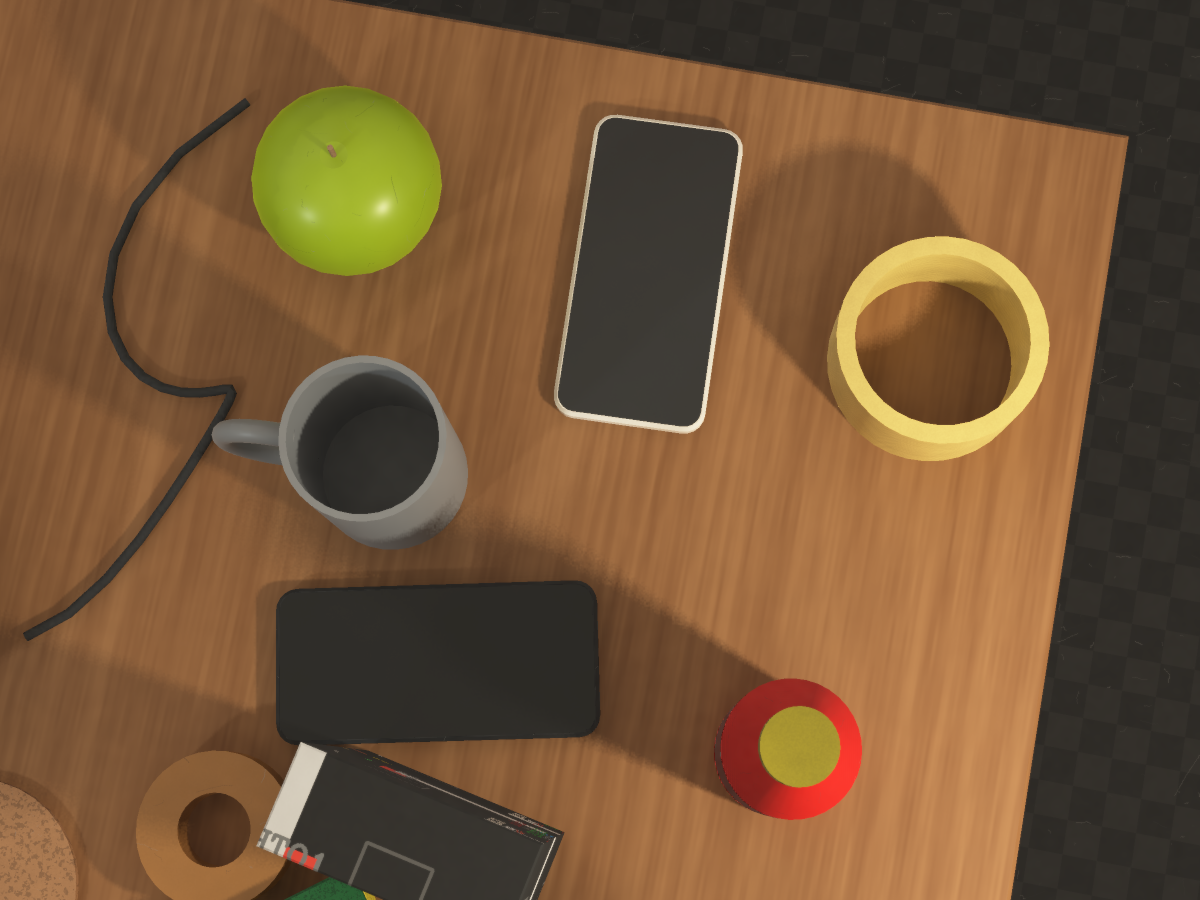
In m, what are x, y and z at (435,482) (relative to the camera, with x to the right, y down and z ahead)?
(-0.067, 0.013, 0.826)

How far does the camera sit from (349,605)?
2.965 feet

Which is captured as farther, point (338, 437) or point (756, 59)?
point (756, 59)

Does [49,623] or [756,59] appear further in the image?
[756,59]

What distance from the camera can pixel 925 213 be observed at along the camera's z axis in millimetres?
935

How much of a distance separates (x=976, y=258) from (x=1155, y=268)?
0.91m

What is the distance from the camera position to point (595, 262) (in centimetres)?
92.7

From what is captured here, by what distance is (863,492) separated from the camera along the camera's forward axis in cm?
91.5

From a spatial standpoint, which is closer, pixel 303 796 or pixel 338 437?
pixel 303 796

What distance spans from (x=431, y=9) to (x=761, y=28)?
0.29m

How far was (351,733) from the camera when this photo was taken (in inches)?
35.21

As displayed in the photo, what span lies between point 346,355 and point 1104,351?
959mm

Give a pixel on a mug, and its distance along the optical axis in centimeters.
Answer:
(363, 451), 91.9 centimeters

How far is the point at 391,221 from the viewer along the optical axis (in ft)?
2.87

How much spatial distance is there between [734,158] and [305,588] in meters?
0.28

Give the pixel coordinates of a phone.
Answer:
(437, 663)

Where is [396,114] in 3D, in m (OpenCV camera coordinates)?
(-0.089, -0.147, 0.883)

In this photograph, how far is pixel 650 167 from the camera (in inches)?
36.76

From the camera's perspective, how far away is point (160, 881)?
87.5 cm
